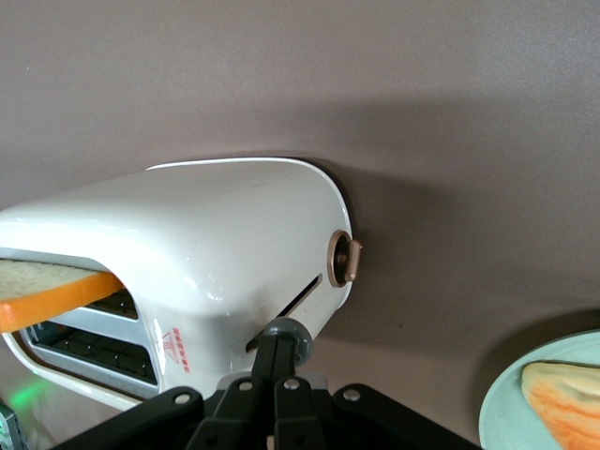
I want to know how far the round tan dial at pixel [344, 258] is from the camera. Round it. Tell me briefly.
Looks like 25 cm.
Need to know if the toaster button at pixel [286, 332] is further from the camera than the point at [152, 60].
no
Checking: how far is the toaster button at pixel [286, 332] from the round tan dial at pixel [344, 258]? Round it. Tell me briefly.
Somewhere around 10 cm.
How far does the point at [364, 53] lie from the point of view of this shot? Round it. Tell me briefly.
24 cm.
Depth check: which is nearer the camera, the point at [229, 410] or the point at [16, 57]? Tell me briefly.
Looks like the point at [229, 410].
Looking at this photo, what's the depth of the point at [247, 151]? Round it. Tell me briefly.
Maybe 31 cm.
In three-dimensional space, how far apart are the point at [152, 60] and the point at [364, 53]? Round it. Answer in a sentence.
It comes to 20 cm.
